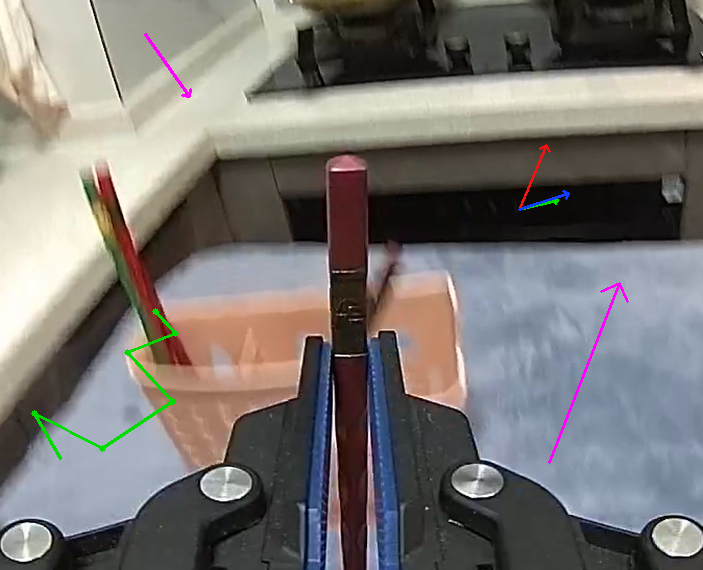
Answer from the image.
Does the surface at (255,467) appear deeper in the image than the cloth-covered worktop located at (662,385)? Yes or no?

no

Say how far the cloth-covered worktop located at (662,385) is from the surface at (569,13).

approx. 772 millimeters

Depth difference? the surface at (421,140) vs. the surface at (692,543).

approx. 789 millimeters

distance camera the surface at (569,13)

approx. 979 millimeters

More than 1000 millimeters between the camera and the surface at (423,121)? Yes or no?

no

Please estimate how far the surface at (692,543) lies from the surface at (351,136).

approx. 840 millimeters

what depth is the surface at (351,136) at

approx. 872 millimeters

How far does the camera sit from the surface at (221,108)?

approx. 989 millimeters

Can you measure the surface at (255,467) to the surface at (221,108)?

approx. 969 millimeters

